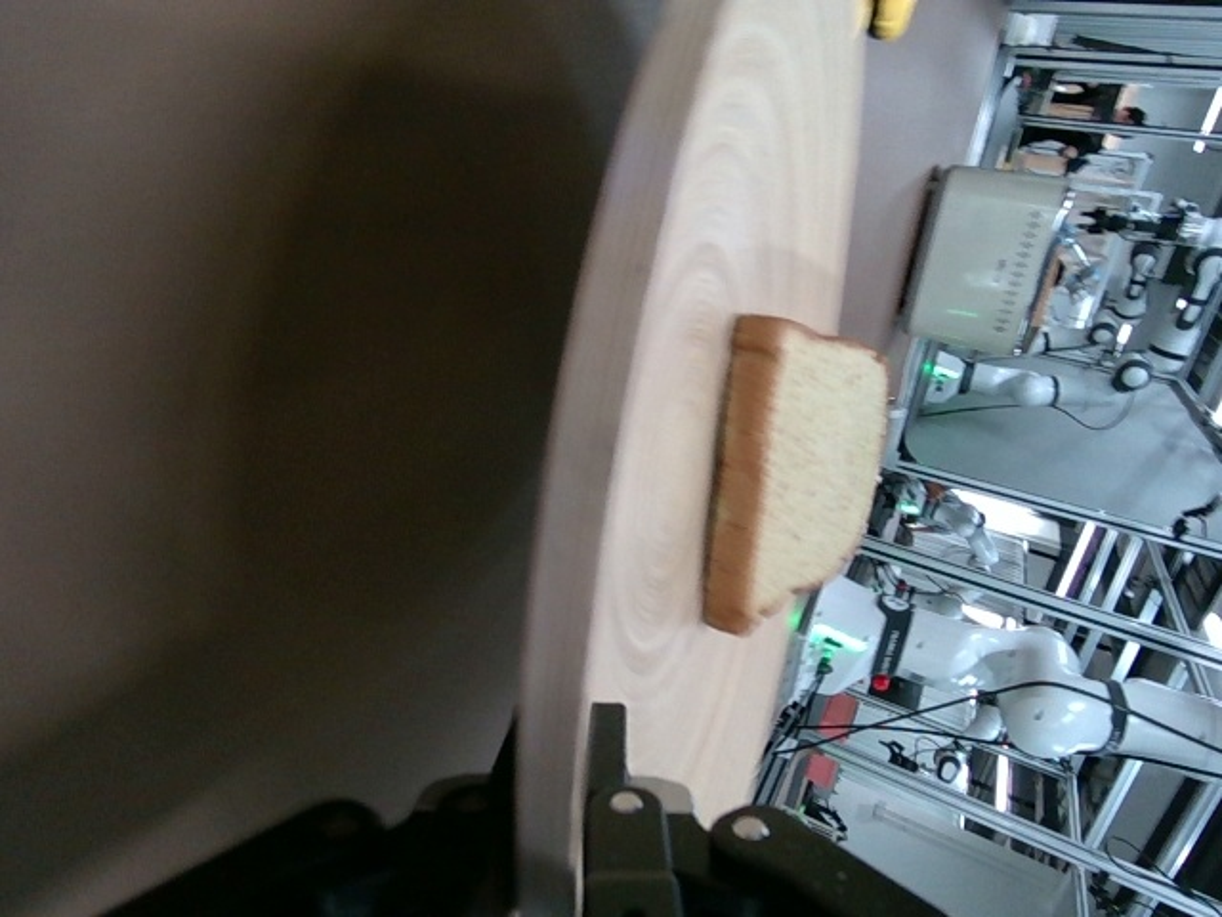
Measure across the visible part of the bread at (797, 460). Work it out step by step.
Real span ≈ 9.8 cm
Edge pixels: (780, 609), (813, 332)
Apparent span = sqrt((813 - 780)^2 + (609 - 332)^2) = 279 px
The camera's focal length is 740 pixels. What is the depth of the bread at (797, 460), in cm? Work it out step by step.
Depth = focal length * real span / apparent span = 740 * 9.8 / 279 = 26.0 cm
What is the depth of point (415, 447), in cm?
18.7
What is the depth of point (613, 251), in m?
0.107
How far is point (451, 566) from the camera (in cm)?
21.6
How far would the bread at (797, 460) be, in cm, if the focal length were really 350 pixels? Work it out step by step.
Depth = focal length * real span / apparent span = 350 * 9.8 / 279 = 12.3 cm
